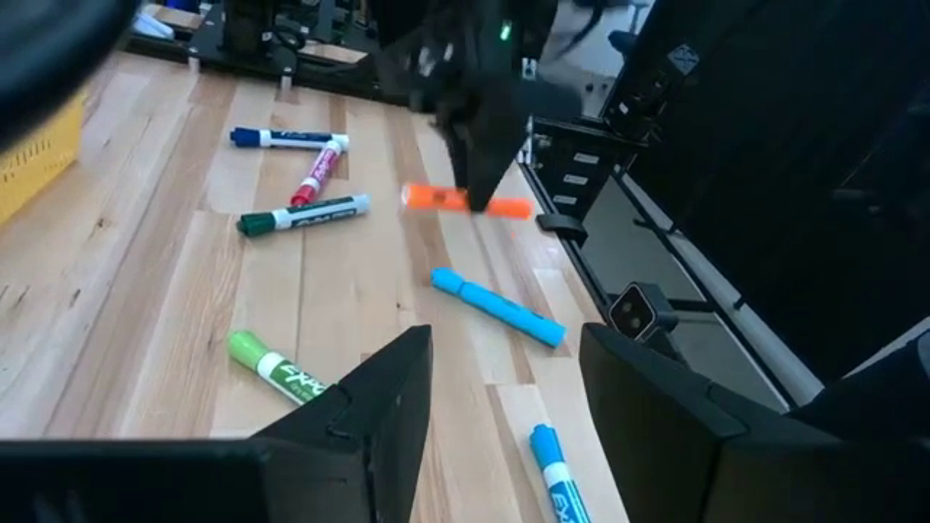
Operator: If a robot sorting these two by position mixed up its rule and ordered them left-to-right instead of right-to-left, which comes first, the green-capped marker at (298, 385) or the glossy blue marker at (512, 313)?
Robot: the green-capped marker
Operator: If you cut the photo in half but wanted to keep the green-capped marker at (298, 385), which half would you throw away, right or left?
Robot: right
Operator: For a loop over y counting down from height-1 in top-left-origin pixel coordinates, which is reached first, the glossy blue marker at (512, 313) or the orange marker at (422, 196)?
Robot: the glossy blue marker
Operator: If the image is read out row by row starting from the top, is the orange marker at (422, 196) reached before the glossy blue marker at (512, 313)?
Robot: yes
